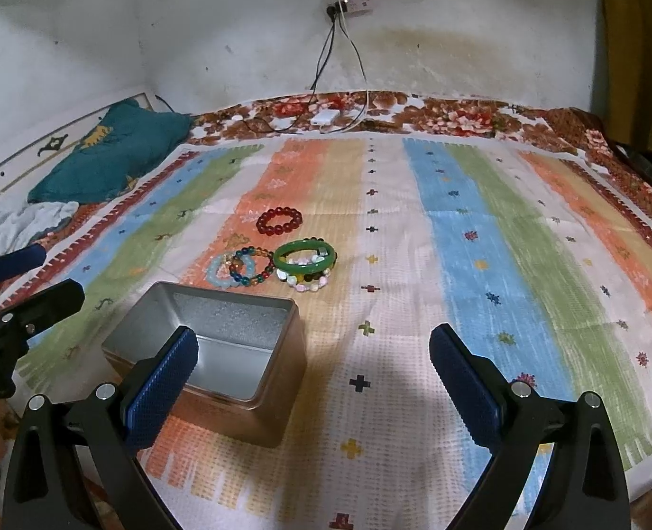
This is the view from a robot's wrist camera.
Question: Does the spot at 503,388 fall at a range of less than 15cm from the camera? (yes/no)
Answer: yes

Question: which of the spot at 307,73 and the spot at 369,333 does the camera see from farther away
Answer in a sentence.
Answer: The spot at 307,73 is the more distant one.

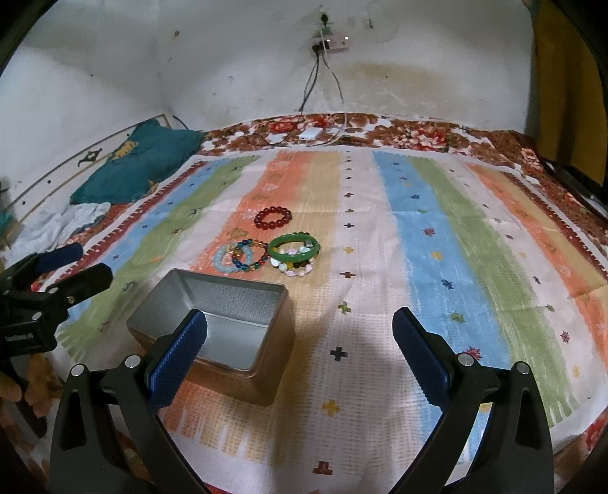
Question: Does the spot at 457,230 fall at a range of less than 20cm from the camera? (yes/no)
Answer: no

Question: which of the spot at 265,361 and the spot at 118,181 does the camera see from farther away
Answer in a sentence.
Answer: The spot at 118,181 is the more distant one.

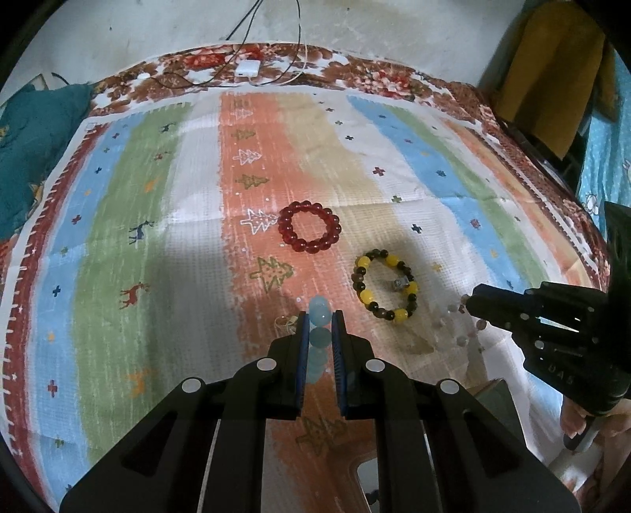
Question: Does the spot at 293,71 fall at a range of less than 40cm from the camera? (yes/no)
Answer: no

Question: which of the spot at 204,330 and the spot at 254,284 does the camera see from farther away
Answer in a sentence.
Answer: The spot at 254,284 is the more distant one.

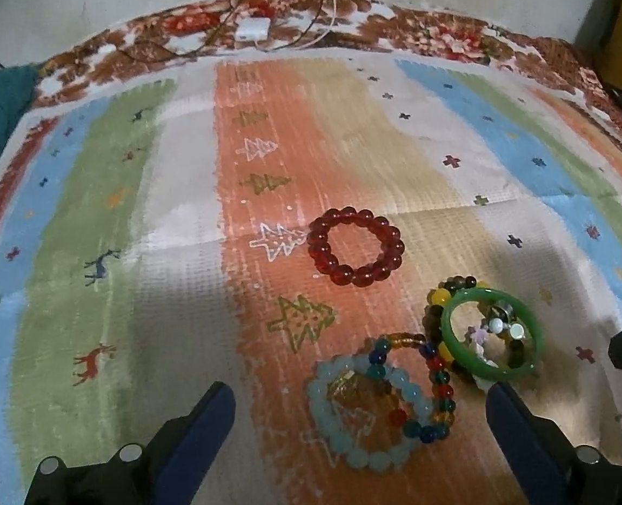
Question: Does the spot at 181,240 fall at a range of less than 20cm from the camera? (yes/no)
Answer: no

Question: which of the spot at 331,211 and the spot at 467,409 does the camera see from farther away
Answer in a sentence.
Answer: The spot at 331,211 is the more distant one.

